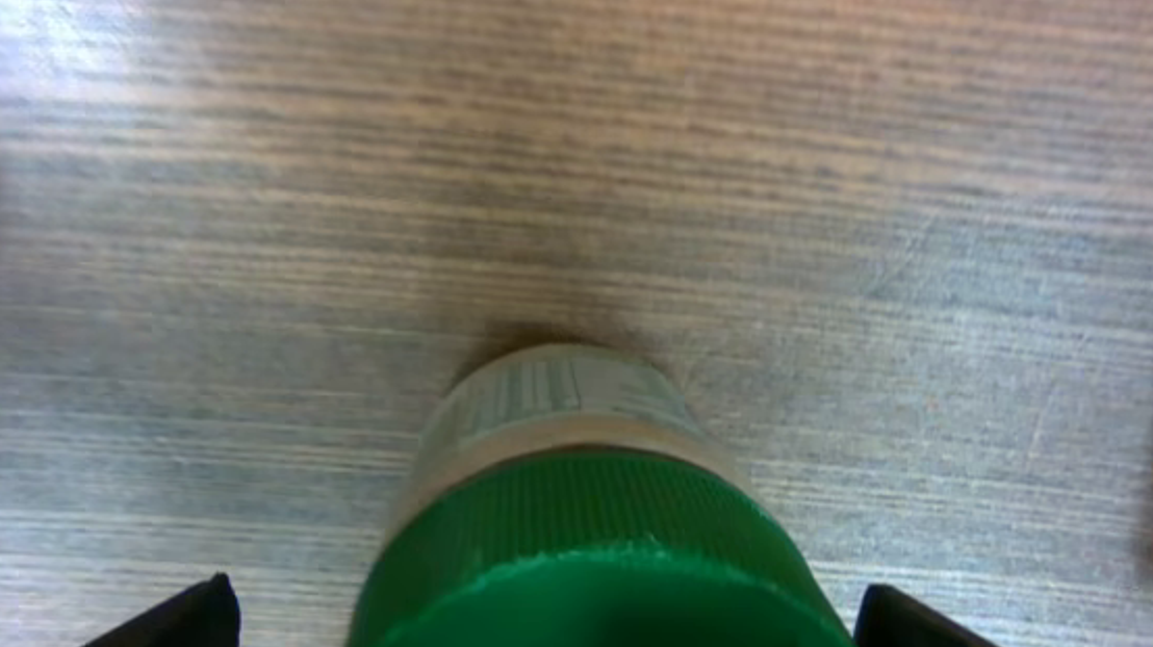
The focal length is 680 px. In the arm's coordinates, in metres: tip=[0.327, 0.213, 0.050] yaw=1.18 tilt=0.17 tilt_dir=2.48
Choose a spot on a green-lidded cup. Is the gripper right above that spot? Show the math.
Green-lidded cup: pixel (596, 608)
Where the gripper would land: (533, 452)
Gap right in the picture ≈ 0.004 m
Gap up in the picture ≈ 0.018 m (measured parallel to the ground, though from here the point appears below the landing spot)
Picture right, in the arm's axes = (cos(yaw), sin(yaw)) = (cos(1.18), sin(1.18)) = (0.381, 0.925)
Picture up, in the arm's axes = (-sin(yaw), cos(yaw)) = (-0.925, 0.381)
Move = gap right · picture right + gap up · picture up = 0.004 · (0.381, 0.925) + 0.018 · (-0.925, 0.381) = (-0.015, 0.011) m
New position = tip + move = (0.327, 0.213) + (-0.015, 0.011) = (0.312, 0.224) m
Length of the move = √((-0.015)² + 0.011²) = 0.019 m
Lined up (within 0.02 m)? 0.019 < 0.02, so yes
